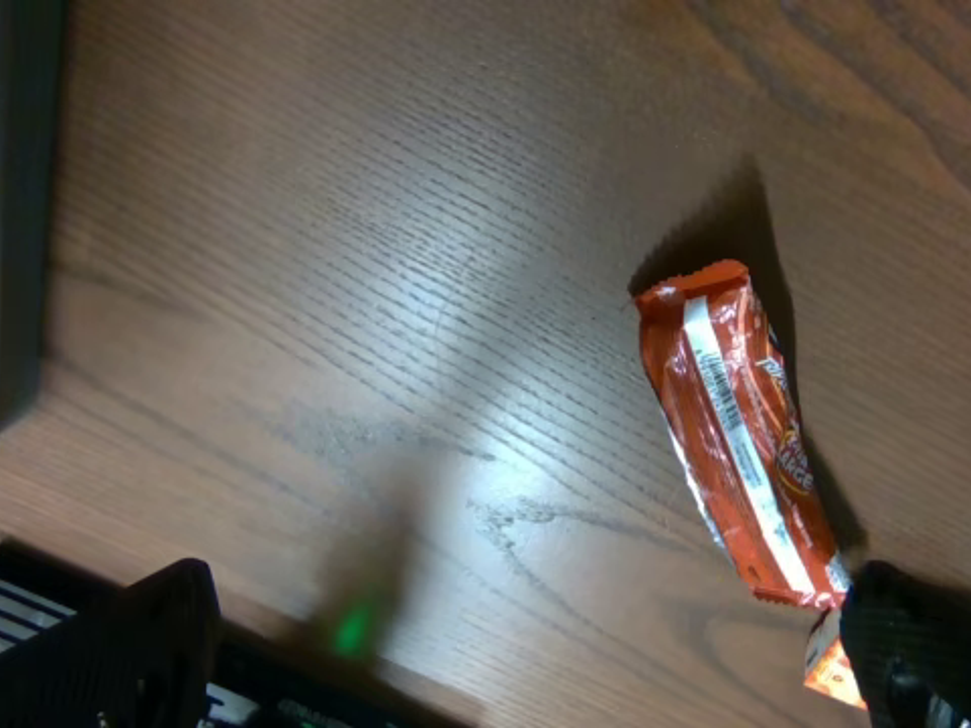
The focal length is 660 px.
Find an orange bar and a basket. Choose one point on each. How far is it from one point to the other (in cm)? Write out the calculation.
Orange bar: pixel (745, 433), depth ≈ 24.6 cm
Basket: pixel (15, 203), depth ≈ 25.2 cm
Gap in the image plane ≈ 29.4 cm
Depth gap = 25.2 - 24.6 = 0.6 cm
Distance = √(gap in the image plane² + depth gap²) = √(29.4² + 0.6²) = 29.4 cm
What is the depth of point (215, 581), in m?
0.37
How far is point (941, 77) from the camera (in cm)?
21.0
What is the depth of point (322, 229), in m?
0.26
